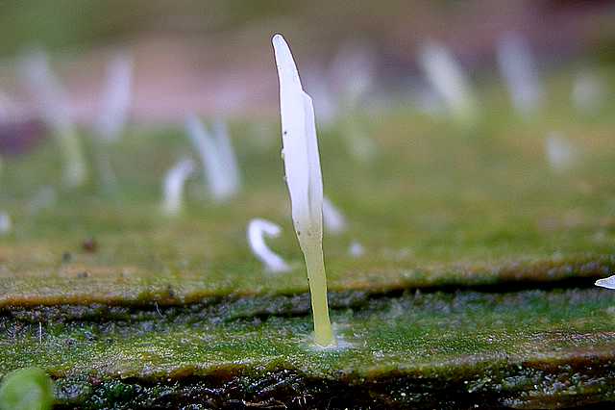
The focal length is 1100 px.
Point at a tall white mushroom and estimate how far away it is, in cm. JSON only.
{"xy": [304, 182], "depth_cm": 4.2}
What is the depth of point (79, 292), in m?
0.05
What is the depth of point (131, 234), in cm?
5.6
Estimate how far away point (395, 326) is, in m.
0.04
